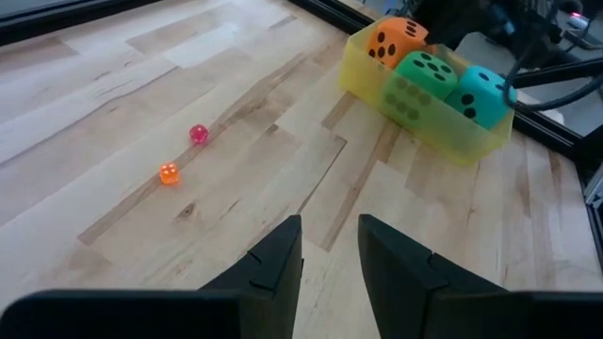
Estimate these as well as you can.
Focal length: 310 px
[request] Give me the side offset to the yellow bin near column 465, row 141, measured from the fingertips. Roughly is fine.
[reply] 20 cm right
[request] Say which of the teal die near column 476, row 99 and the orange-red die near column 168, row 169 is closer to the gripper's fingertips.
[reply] The orange-red die
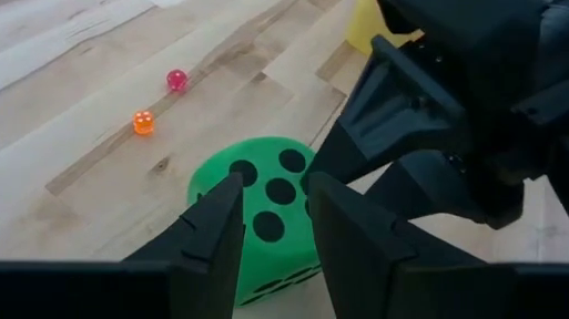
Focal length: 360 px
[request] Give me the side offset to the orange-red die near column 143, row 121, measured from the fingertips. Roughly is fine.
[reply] 9 cm left
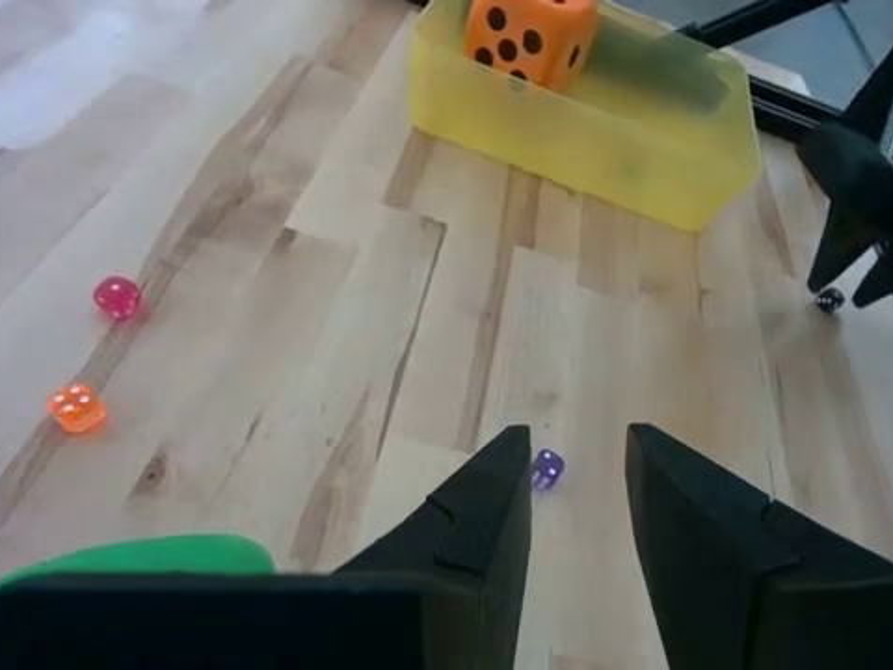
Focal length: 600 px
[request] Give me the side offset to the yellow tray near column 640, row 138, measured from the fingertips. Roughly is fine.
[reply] 6 cm right
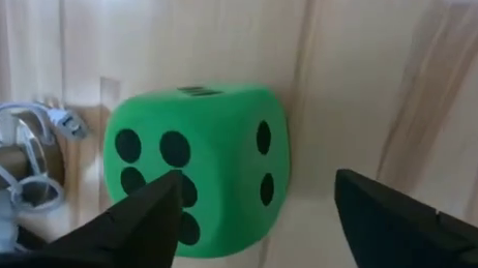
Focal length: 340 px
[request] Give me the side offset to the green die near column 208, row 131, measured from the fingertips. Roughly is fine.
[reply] 2 cm left
